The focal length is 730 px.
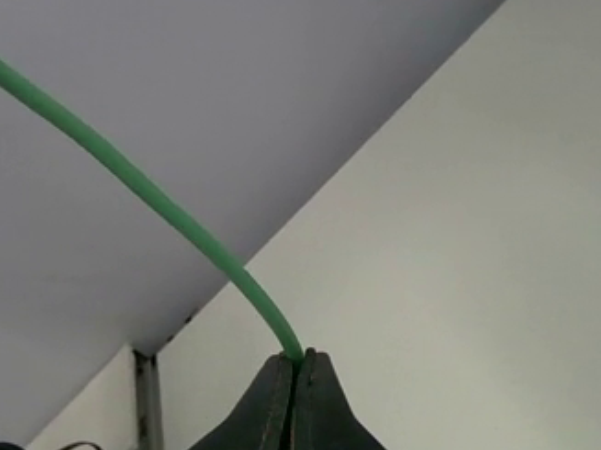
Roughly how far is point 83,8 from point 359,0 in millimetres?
255

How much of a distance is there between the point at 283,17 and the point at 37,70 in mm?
233

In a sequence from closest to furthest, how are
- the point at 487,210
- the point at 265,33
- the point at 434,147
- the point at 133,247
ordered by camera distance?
the point at 487,210, the point at 434,147, the point at 265,33, the point at 133,247

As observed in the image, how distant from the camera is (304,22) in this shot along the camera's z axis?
710 millimetres

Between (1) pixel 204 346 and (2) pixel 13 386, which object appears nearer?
(1) pixel 204 346

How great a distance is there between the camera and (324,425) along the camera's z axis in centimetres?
10.2

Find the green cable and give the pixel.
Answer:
(48, 105)

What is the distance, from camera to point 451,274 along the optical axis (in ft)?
1.549

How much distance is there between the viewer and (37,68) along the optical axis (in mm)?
683

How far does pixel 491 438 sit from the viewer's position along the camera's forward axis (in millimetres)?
360

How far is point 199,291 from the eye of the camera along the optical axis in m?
0.797

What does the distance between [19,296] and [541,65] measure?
55.5cm

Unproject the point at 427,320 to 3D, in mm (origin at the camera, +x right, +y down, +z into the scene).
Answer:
(81, 61, 460)

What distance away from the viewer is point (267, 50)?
71.4 centimetres

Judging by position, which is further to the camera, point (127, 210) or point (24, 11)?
point (127, 210)

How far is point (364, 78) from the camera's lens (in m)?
0.741

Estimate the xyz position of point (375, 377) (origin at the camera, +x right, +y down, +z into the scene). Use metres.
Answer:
(0.049, 0.098, 0.461)

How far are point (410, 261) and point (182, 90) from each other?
1.040ft
